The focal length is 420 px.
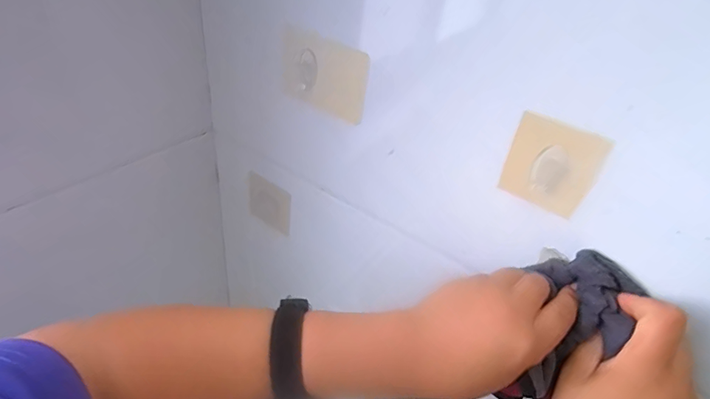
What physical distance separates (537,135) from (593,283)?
0.11 metres

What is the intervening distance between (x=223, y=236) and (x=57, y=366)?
0.40 meters

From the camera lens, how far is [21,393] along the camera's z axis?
8.45 inches

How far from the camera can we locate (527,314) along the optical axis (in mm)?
268

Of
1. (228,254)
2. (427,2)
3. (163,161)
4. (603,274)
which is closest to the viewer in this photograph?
(603,274)

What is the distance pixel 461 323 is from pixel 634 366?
0.10 m

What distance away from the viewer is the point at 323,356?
0.28m

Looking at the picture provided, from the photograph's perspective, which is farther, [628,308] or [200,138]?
[200,138]

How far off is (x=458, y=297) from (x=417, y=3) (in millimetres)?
1011

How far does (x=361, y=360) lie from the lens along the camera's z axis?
27.4cm

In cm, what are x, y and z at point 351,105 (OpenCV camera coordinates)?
(-0.4, -8.3, 37.8)

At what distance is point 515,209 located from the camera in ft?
3.89

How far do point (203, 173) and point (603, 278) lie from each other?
1.473 ft

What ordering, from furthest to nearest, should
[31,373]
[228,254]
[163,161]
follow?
[228,254]
[163,161]
[31,373]

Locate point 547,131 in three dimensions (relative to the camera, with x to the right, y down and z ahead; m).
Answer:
(0.128, -0.045, 0.282)

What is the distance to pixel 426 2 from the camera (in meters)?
1.12

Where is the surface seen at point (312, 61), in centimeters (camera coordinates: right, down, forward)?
(-3.7, -12.2, 37.4)

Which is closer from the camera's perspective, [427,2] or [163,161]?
[163,161]

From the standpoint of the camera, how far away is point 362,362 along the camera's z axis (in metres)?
0.27

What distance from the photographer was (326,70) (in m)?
0.37

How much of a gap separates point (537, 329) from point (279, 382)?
17.4cm

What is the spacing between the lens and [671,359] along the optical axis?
0.824 ft

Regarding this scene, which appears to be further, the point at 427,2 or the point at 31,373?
the point at 427,2
